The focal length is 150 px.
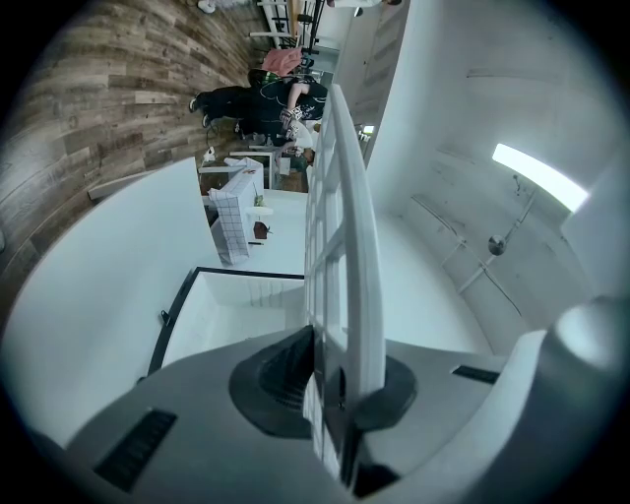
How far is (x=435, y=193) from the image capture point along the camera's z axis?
6.163ft

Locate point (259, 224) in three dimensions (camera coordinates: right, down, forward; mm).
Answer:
(-573, -297, 1439)

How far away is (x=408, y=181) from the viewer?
2022mm

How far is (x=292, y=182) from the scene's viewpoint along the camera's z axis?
288.1 centimetres

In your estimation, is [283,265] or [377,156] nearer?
[283,265]

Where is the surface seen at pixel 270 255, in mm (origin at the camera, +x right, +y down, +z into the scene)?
(-454, 12, 1437)

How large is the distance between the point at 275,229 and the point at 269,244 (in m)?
0.276

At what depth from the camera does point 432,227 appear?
180.7 cm

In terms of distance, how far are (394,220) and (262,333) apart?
2.426 metres

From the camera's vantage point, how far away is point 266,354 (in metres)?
0.065

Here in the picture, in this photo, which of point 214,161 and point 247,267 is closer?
point 247,267

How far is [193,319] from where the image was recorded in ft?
1.261

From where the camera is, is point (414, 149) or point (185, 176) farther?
point (414, 149)

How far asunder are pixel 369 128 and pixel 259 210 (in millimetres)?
3685

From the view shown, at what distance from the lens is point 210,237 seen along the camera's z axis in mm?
604

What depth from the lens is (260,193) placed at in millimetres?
1483

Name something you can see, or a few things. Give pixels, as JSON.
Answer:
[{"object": "shelf", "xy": [346, 197]}]

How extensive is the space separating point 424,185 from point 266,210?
253.0cm
